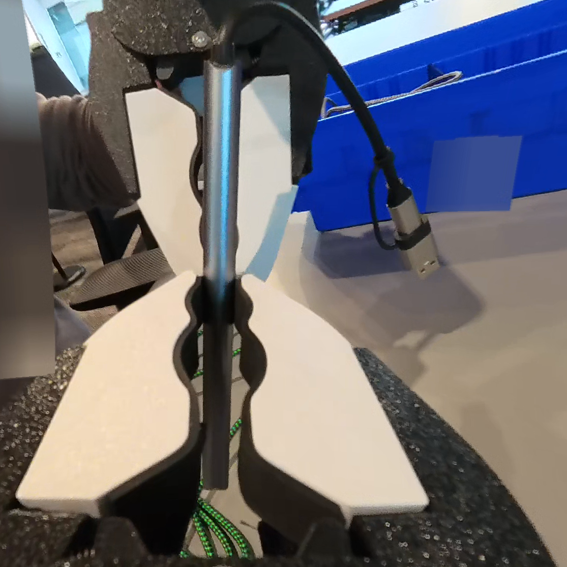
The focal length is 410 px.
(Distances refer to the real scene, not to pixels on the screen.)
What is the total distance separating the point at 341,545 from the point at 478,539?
20mm

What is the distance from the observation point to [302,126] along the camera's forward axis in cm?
16.4

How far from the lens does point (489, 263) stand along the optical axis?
31.0cm

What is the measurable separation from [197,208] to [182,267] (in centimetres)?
2.4

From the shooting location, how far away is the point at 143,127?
16.0cm

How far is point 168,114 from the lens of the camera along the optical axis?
6.33 inches

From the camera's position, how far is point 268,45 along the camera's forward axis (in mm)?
161

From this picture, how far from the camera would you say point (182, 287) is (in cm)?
11.4

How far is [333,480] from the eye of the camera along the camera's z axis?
0.221ft

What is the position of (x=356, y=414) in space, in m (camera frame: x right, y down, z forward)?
(0.013, 0.025, 0.081)

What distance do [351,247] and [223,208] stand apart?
0.871ft

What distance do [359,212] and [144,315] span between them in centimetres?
31.4

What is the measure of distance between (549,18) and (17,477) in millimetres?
577

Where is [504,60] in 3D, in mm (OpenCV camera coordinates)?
(220, -230, 483)

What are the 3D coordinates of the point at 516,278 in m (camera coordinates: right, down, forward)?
(0.145, -0.002, 0.292)

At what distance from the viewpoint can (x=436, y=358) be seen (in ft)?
0.818

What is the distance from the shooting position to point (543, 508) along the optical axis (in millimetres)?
174
